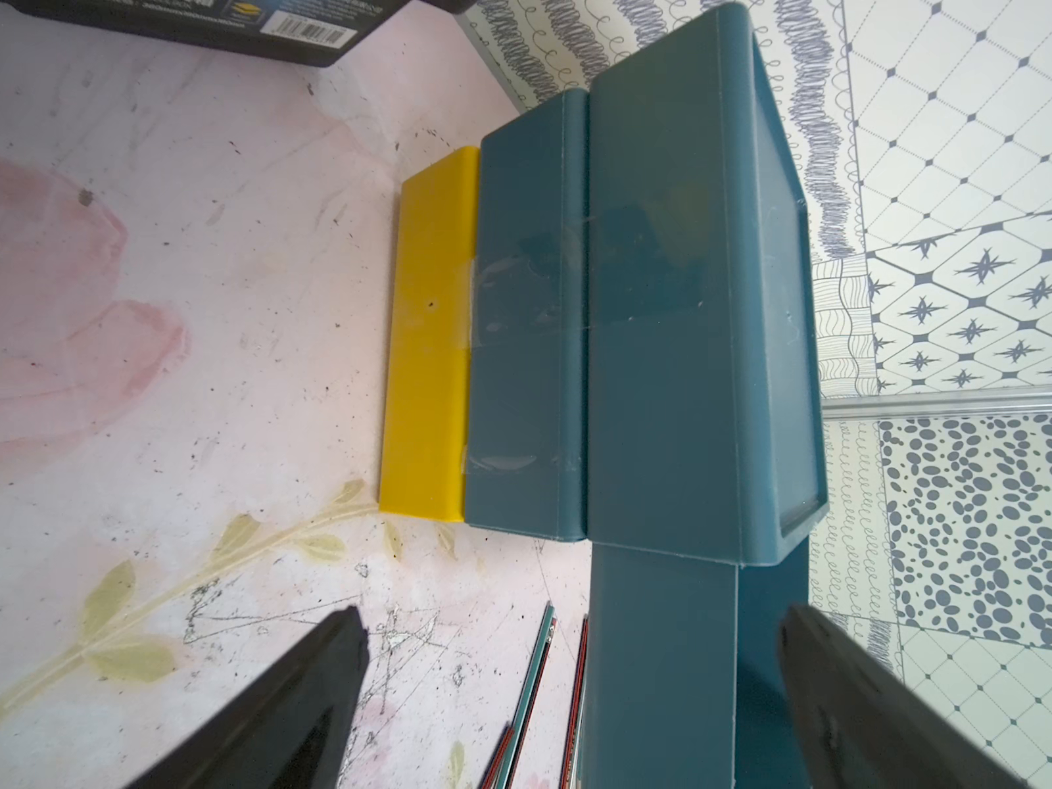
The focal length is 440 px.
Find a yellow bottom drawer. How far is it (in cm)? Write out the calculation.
Pixel: (429, 342)
Endpoints: (420, 517), (437, 161)
Size in the image = √((437 - 420)² + (517 - 161)²) = 356 px
True size ≈ 19.5 cm
Depth = focal length × true size / size in the image = 440 × 19.5 / 356 = 24.1 cm
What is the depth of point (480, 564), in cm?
33.7
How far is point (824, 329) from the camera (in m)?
0.67
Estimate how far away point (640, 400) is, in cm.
17.6
